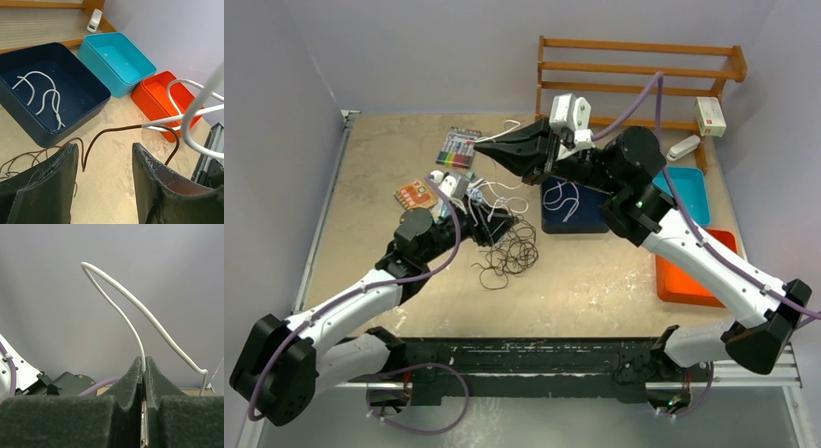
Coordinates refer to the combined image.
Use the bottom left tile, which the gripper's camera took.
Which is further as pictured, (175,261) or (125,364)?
(125,364)

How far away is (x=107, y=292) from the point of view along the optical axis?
66.5 centimetres

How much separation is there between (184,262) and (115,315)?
0.934 ft

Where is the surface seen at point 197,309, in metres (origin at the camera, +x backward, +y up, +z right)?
(-0.706, 0.097, 0.313)

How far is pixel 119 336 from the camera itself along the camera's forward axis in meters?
0.75

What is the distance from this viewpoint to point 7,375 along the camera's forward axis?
13.66 inches

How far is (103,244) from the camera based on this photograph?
58.7 cm

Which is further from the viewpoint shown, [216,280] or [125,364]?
[125,364]

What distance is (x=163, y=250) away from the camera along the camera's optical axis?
23.51 inches

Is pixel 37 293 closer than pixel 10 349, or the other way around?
pixel 10 349

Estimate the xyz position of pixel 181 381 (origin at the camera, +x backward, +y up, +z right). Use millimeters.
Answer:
(-889, -209, 318)

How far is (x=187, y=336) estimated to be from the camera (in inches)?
30.22

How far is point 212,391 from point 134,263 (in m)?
0.67

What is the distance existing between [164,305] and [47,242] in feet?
1.32

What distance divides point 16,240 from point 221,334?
2.483 ft

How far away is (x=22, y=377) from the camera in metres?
0.35

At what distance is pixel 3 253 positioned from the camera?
1.955ft

